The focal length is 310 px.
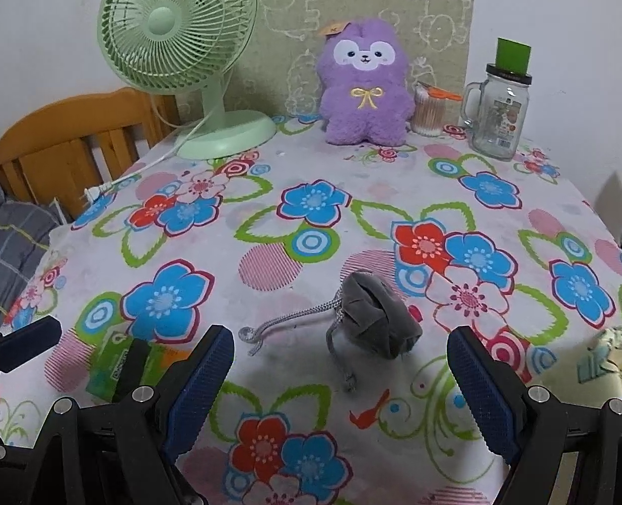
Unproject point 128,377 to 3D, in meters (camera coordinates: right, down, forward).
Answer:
(-0.116, 0.078, 0.159)

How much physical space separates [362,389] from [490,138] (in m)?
0.405

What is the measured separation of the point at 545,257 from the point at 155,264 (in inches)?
14.93

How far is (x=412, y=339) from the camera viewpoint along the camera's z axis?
175 millimetres

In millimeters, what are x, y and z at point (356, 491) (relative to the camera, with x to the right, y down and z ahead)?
(21, 129, 130)

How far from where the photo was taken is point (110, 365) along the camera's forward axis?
0.540ft

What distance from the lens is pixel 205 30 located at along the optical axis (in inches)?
10.88

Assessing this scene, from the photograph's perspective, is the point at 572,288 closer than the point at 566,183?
Yes

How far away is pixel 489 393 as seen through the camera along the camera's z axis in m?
0.073

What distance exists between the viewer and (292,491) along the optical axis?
0.434 feet

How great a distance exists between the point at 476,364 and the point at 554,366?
15.4cm

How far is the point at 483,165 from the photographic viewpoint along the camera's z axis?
384 mm

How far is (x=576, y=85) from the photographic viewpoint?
1.248 ft

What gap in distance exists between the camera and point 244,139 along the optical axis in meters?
0.434

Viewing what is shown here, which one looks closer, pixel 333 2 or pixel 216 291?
pixel 216 291

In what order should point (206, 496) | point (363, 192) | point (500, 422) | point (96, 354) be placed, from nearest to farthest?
point (500, 422) < point (206, 496) < point (96, 354) < point (363, 192)

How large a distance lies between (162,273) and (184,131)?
32.4 centimetres

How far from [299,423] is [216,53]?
391 mm

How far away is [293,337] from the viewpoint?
0.209 metres

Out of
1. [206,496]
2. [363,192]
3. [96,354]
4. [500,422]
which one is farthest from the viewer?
[363,192]

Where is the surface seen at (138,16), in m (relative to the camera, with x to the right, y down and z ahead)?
(-0.215, -0.276, 0.246)

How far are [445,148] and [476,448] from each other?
0.410 meters

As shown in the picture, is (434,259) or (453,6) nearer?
(434,259)
